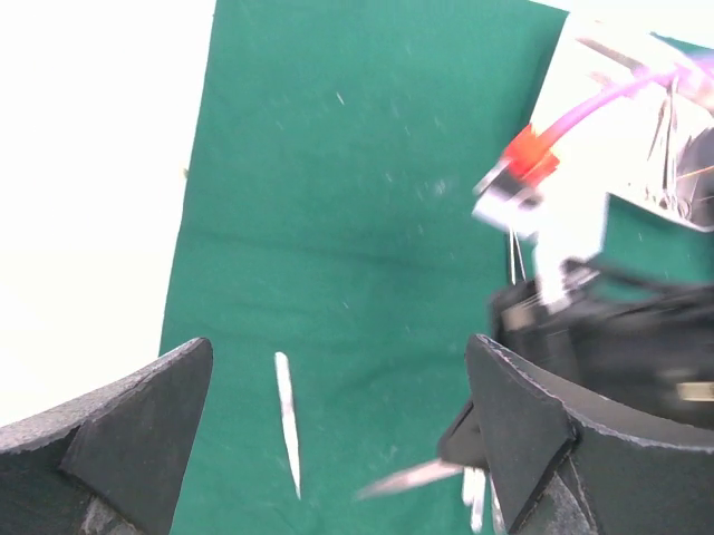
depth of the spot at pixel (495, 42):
44.8 centimetres
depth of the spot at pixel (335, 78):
41.7 centimetres
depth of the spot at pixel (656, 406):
16.5 centimetres
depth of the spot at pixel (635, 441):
6.1 centimetres
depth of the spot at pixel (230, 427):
39.5 centimetres
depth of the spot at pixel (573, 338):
18.5 centimetres
